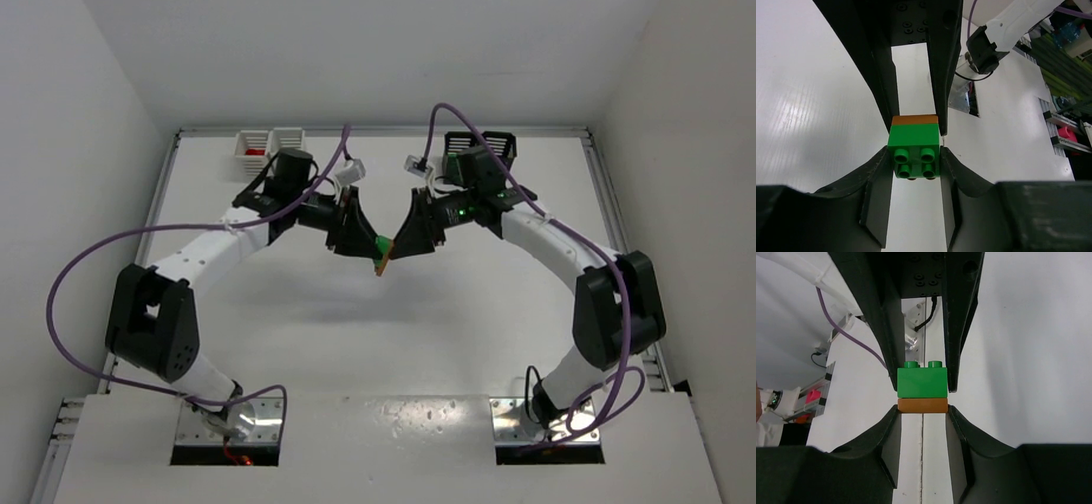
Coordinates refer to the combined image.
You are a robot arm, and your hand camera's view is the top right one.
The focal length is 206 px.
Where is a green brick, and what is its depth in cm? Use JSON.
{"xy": [913, 149], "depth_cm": 12.6}
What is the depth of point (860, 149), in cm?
35.7
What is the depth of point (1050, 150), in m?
0.730
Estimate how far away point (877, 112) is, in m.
0.402
